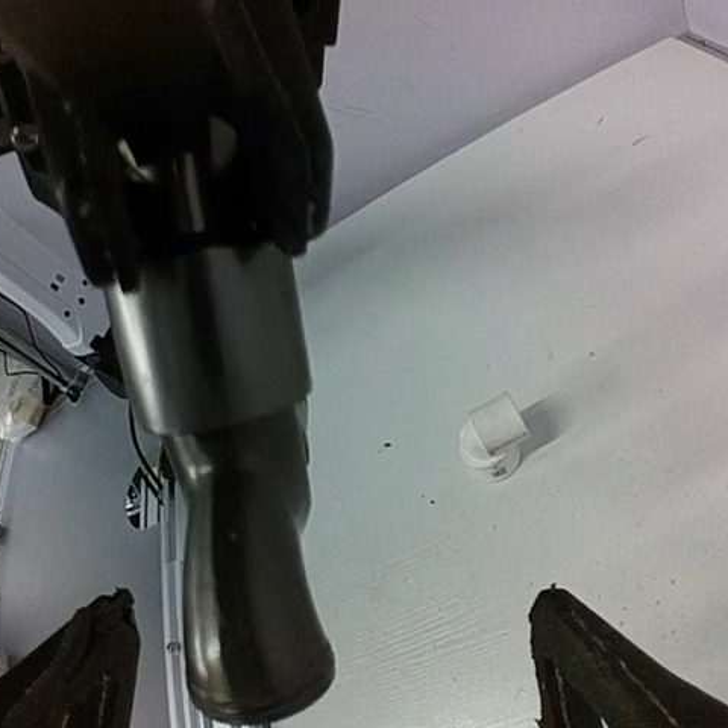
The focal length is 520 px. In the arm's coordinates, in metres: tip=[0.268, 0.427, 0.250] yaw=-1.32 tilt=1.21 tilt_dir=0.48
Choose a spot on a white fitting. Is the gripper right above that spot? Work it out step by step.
White fitting: pixel (495, 431)
Spot straight below the gripper: (342, 626)
Error right in the picture ≈ 0.003 m
Error up in the picture ≈ 0.149 m
Picture right, in the arm's axes = (cos(yaw), sin(yaw)) = (cos(-1.32), sin(-1.32)) = (0.248, -0.969)
Picture up, in the arm's axes = (-sin(yaw), cos(yaw)) = (0.969, 0.248)
Move = error right × picture right + error up × picture up = 0.003 × (0.248, -0.969) + 0.149 × (0.969, 0.248) = (0.145, 0.034) m
Goal = tip + move = (0.268, 0.427) + (0.145, 0.034) = (0.413, 0.461) m
Length of the move = √(0.145² + 0.034²) = 0.149 m
Lined up (within 0.02 m)? 0.149 ≥ 0.02, so no
